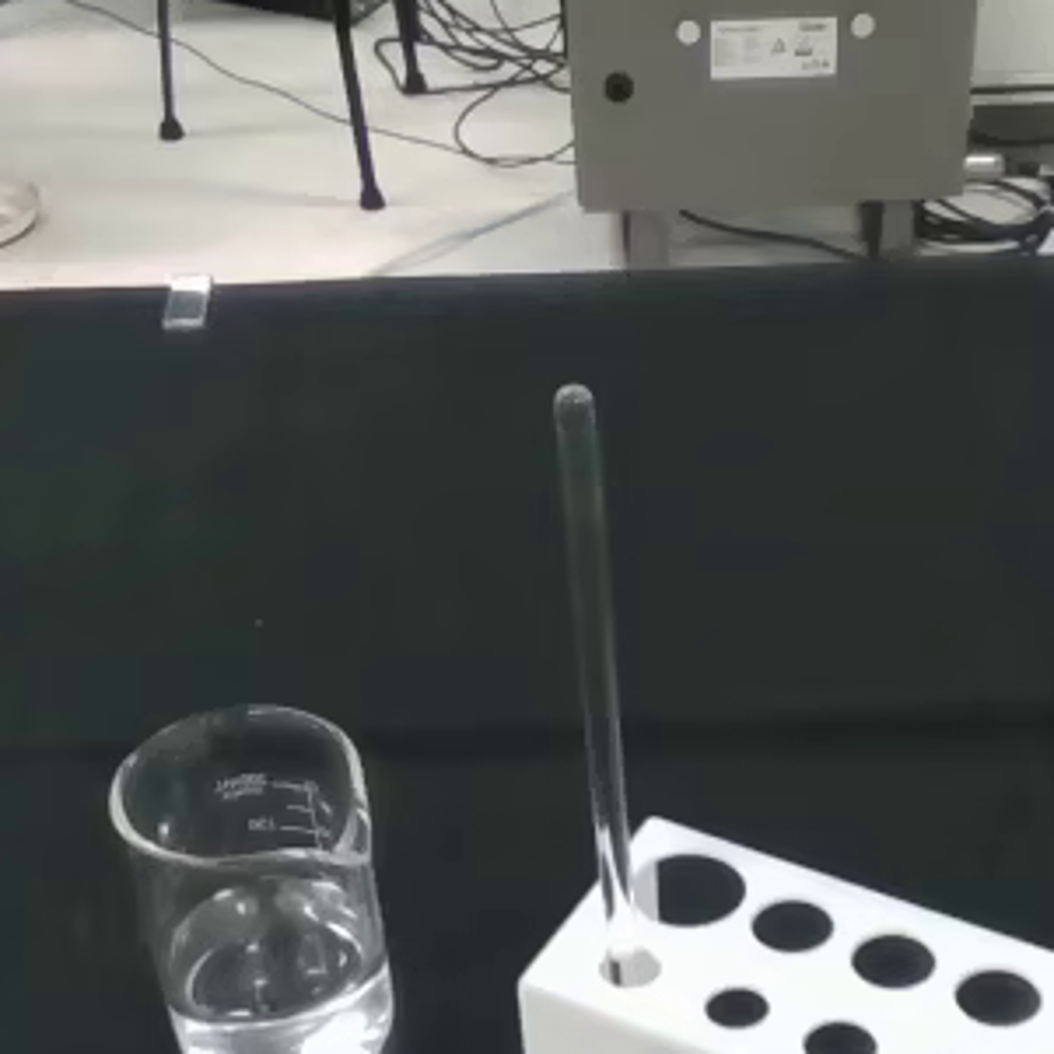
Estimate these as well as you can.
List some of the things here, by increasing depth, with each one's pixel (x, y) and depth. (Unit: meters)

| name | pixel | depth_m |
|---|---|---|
| glass stirring rod | [579, 456] | 0.451 |
| metal clip | [187, 299] | 0.990 |

